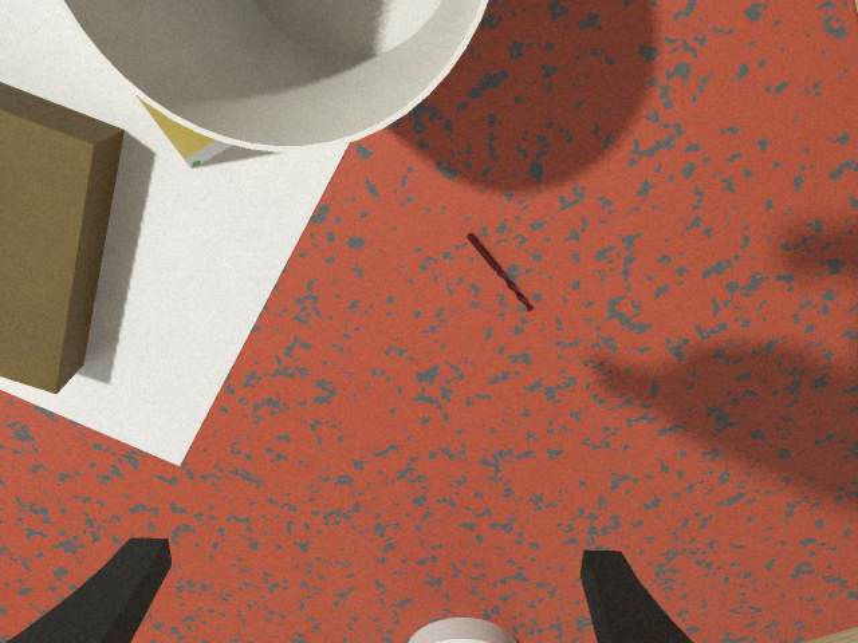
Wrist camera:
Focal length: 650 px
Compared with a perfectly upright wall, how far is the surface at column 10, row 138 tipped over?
90 deg
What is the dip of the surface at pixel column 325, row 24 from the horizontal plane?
0 deg
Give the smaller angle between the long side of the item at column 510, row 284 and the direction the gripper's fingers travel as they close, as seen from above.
50 deg
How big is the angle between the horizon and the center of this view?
62 deg
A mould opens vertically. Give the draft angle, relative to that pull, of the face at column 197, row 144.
53 deg
